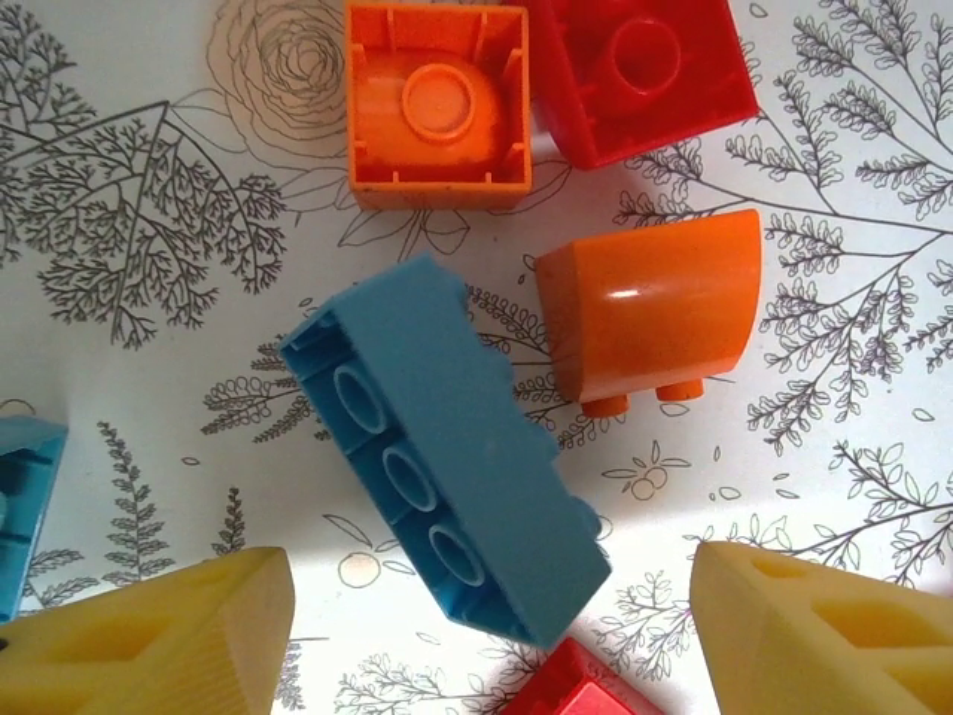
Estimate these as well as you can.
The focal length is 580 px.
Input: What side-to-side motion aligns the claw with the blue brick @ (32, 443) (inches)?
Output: 3.3 in left, roughly.
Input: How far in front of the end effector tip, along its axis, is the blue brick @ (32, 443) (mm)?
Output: 17 mm forward.
